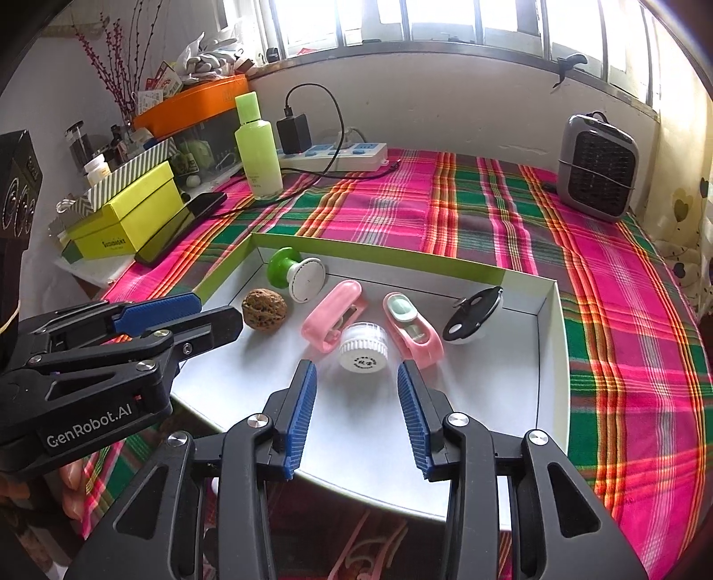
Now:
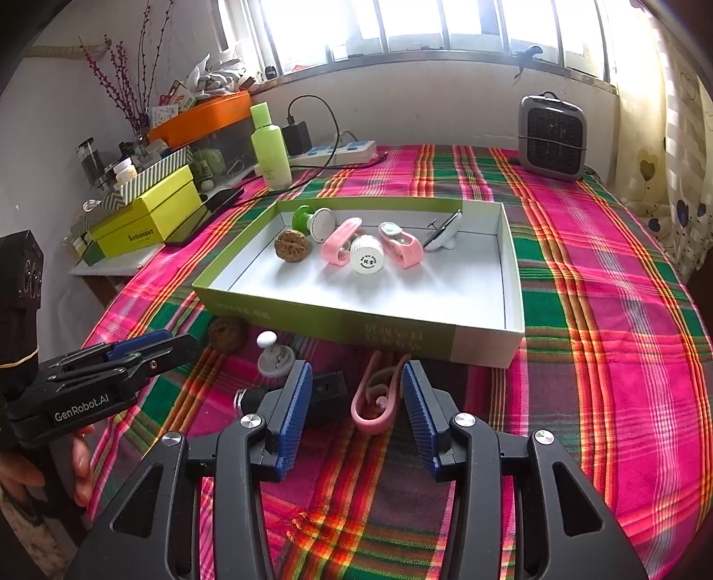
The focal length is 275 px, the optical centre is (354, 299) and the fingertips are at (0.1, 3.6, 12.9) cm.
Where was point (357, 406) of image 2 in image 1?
[334, 576]
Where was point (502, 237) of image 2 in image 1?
[548, 331]
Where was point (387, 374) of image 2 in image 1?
[374, 545]
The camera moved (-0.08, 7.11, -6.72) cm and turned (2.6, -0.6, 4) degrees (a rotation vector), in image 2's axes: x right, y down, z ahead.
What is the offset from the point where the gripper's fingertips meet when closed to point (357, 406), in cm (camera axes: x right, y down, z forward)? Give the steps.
Same point in image 1: (334, 576)
Lens distortion: too large to triangulate
Depth ≈ 13.4 cm
Right of the camera ≈ 0.2 cm
Down from the camera ≈ 5.5 cm
Offset = (right, down, depth) - fingertips = (0.2, 5.5, 13.4) - (0.1, 3.6, 12.9) = (0.1, 1.9, 0.5) cm
Between the fingers? no
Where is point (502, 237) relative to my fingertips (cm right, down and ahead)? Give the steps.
Same point in image 1: (548, 331)
Lens distortion: too large to triangulate
Depth ≈ 20.4 cm
Right of the camera ≈ 12.6 cm
Down from the camera ≈ -5.3 cm
Offset = (right, down, depth) - fingertips = (12.6, -5.3, 20.4) - (0.1, 3.6, 12.9) = (12.5, -8.9, 7.5) cm
Between the fingers? no
